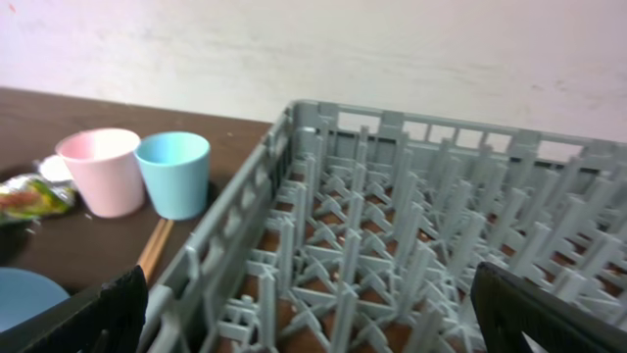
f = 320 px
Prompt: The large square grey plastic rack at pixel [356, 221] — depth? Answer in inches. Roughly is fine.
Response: 14 inches

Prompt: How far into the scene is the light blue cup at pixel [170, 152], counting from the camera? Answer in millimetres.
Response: 377 millimetres

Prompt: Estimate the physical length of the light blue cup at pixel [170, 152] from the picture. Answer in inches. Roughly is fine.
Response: 4 inches

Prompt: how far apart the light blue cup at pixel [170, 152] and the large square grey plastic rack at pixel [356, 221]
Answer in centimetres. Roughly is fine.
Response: 23 centimetres

